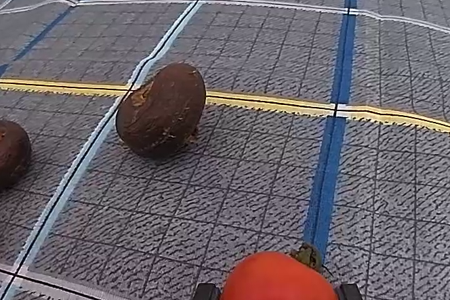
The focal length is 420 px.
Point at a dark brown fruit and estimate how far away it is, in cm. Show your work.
Pixel: (160, 114)
Endpoints: (126, 144), (203, 83)
Span in pixels = √((203 − 126)² + (144 − 83)²) = 98 px
Physical span ≈ 3.8 cm
Depth = focal length × physical span / span in pixels = 420 × 3.8 / 98 = 16.3 cm
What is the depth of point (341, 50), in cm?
22.1
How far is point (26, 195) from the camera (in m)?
0.15
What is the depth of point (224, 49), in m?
0.22
